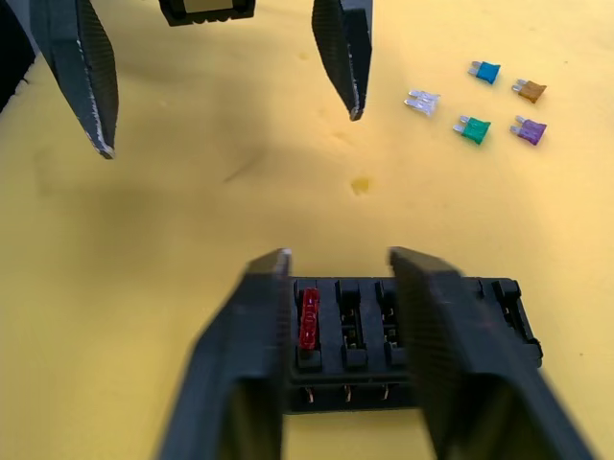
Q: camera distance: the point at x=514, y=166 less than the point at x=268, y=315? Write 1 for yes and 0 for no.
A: 0
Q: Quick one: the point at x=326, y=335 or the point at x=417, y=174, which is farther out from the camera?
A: The point at x=417, y=174
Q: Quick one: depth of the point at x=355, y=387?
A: 12.6cm
